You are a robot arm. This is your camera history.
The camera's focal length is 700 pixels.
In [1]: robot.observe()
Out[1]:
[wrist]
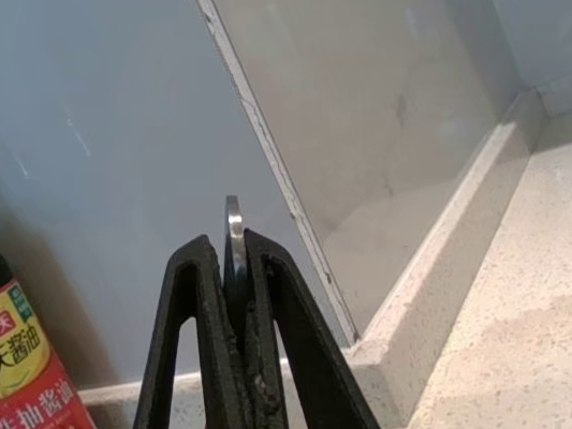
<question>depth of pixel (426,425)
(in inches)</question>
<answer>I'd estimate 14.6 in.</answer>
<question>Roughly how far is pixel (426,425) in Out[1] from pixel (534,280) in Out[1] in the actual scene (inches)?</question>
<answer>Best guess: 6.6 in.</answer>
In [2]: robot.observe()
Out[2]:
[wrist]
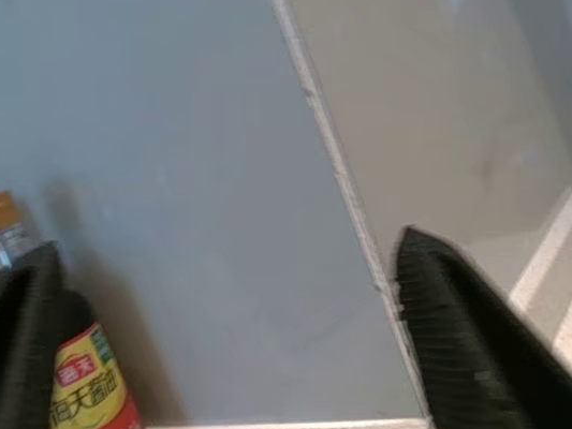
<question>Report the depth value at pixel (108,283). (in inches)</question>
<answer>The depth is 19.3 in.</answer>
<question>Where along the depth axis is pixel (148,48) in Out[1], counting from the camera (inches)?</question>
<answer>About 14.8 in.</answer>
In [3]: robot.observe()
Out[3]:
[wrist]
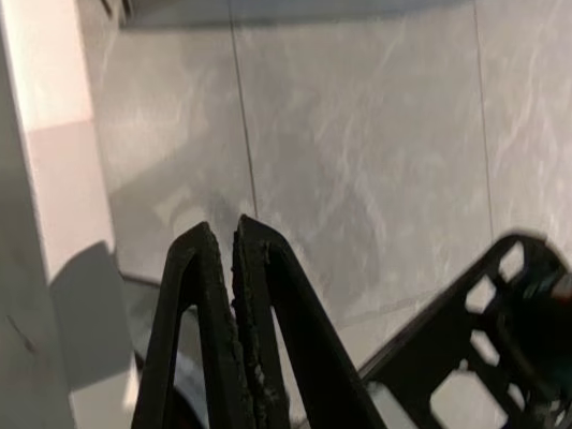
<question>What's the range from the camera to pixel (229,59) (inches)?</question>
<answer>Roughly 44.3 in.</answer>
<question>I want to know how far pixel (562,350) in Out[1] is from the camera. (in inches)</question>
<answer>The depth is 15.5 in.</answer>
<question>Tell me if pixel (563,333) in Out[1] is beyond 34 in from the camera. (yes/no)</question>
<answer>no</answer>
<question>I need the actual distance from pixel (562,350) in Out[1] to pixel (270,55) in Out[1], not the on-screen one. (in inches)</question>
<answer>They're about 8.8 in apart.</answer>
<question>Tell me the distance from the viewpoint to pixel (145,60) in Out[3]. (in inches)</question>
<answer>Pixel (145,60) in Out[3] sits about 39.7 in away.</answer>
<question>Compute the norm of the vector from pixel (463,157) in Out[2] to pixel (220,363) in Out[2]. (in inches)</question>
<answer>Straight line: 8.9 in.</answer>
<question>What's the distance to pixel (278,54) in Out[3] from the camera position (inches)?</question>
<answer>Close to 47.0 in.</answer>
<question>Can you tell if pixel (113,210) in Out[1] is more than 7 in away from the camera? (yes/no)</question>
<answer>yes</answer>
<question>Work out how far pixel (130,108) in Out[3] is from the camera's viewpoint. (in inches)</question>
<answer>It's roughly 39.3 in from the lens.</answer>
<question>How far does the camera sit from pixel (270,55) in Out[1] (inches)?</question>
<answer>Roughly 15.6 in.</answer>
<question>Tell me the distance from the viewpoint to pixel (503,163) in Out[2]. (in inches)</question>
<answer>23.4 in from the camera.</answer>
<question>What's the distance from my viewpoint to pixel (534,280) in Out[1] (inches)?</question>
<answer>Depth: 19.6 in.</answer>
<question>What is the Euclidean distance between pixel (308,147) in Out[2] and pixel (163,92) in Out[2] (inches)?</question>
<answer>I get 3.8 in.</answer>
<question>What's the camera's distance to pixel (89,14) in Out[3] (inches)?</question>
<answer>The depth is 37.8 in.</answer>
